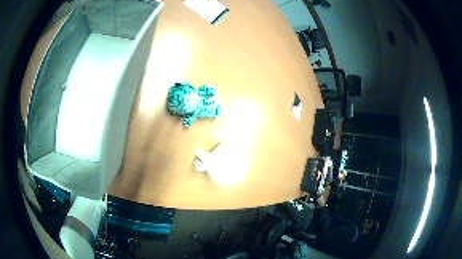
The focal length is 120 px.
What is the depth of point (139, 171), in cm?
26.1
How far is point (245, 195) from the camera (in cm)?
52.4
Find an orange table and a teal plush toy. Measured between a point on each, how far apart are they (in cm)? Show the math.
Orange table: at (266, 95), depth ≈ 53.9 cm
Teal plush toy: at (191, 101), depth ≈ 26.5 cm
Offset in the image plane ≈ 28.8 cm
Depth offset = 53.9 - 26.5 = 27.4 cm
Total distance = sqrt(offset in the image plane^2 + depth offset^2) = sqrt(28.8^2 + 27.4^2) = 39.8 cm
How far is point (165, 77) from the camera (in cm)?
27.5
